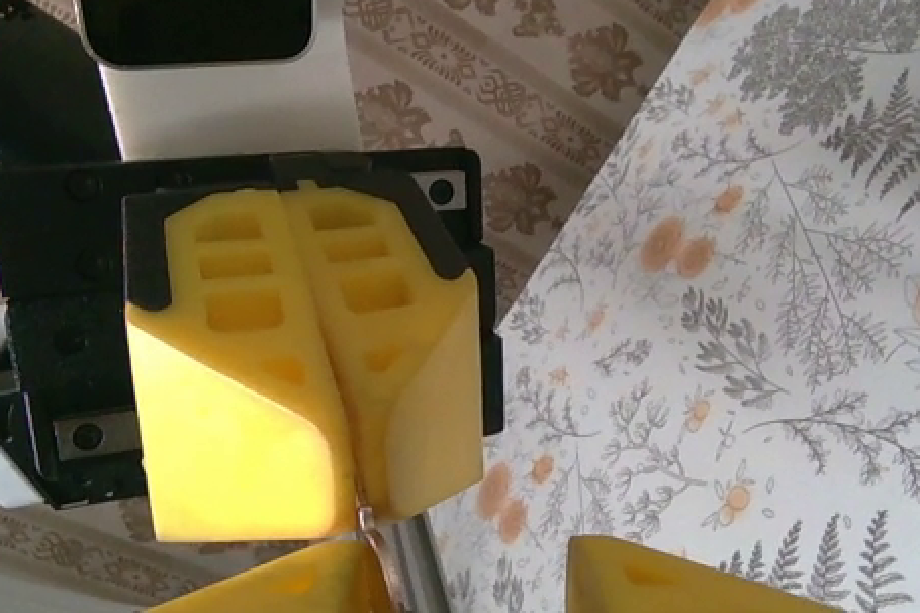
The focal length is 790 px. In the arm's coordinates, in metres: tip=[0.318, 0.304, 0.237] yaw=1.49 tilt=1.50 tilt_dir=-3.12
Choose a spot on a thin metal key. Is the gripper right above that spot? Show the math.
Thin metal key: pixel (364, 518)
Spot straight below the gripper: (470, 573)
Error right in the picture ≈ -0.002 m
Error up in the picture ≈ 0.003 m
Picture right, in the arm's axes = (cos(yaw), sin(yaw)) = (cos(1.49), sin(1.49)) = (0.081, 0.997)
Picture up, in the arm's axes = (-sin(yaw), cos(yaw)) = (-0.997, 0.081)
Move = error right · picture right + error up · picture up = -0.002 · (0.081, 0.997) + 0.003 · (-0.997, 0.081) = (-0.003, -0.002) m
New position = tip + move = (0.318, 0.304) + (-0.003, -0.002) = (0.315, 0.302) m
Length of the move = √((-0.003)² + (-0.002)²) = 0.004 m
Lined up (within 0.02 m)? 0.004 < 0.02, so yes
